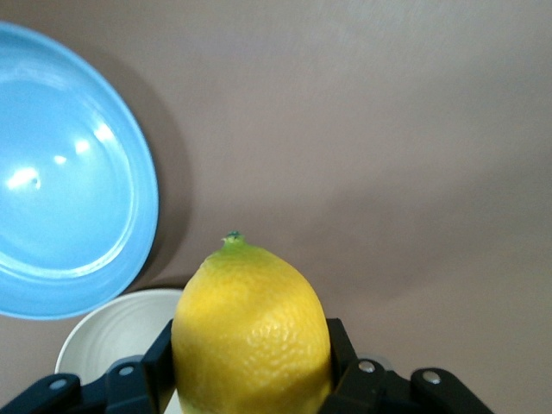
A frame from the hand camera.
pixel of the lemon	[251, 331]
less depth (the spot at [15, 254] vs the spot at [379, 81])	the spot at [379, 81]
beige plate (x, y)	[108, 341]
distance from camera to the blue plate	24.3cm
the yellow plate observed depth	not in this picture
